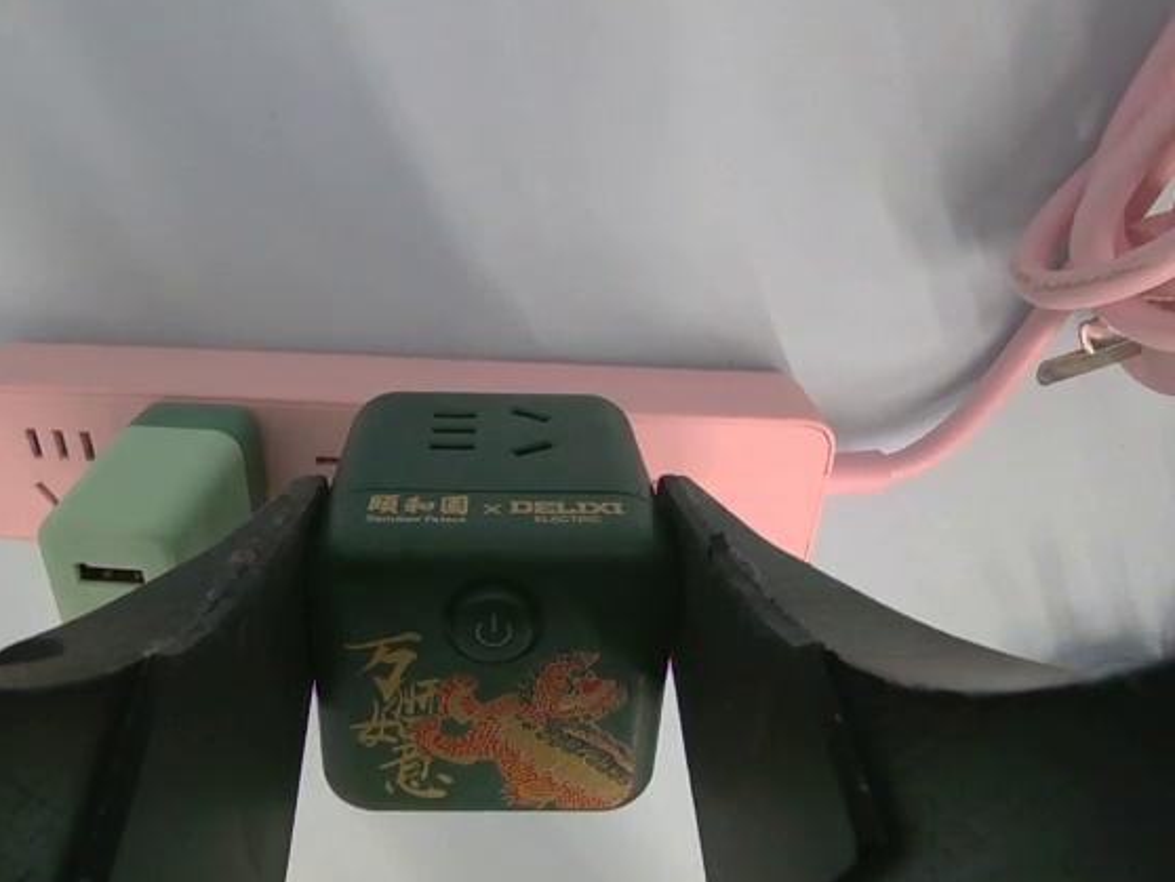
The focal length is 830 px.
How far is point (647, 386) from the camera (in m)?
0.191
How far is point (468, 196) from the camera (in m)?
0.188
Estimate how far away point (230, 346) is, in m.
0.205
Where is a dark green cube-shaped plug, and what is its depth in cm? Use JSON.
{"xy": [493, 582], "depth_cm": 11.3}
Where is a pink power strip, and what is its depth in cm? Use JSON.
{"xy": [26, 415], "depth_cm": 18.8}
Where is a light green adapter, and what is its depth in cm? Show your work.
Location: (175, 483)
Opposite edges: (43, 557), (258, 431)
Size in pixels = sqrt((258 - 43)^2 + (557 - 431)^2) = 249 px
Physical size: about 4.9 cm
Distance = focal length * physical size / size in pixels = 830 * 4.9 / 249 = 16.3 cm
